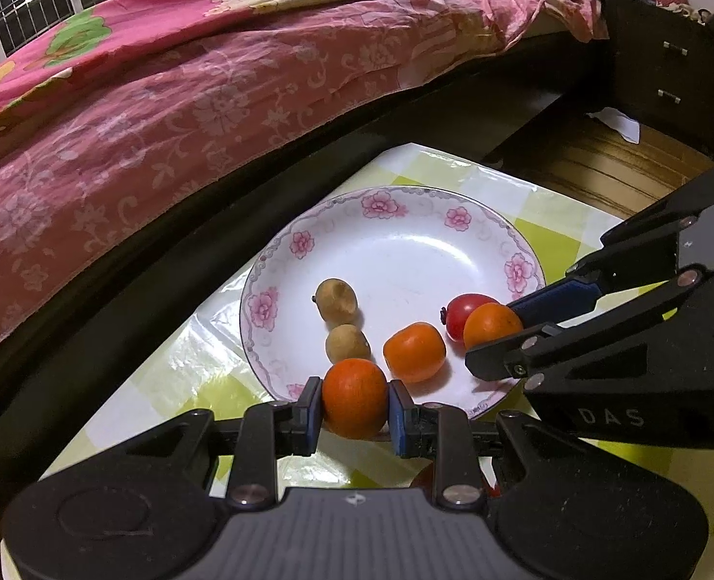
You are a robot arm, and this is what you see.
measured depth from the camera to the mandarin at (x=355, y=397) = 5 in.
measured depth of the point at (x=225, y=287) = 10 in.
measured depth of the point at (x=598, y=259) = 5 in.
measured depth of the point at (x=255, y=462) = 3 in.
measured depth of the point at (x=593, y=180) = 29 in.
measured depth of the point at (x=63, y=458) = 7 in.
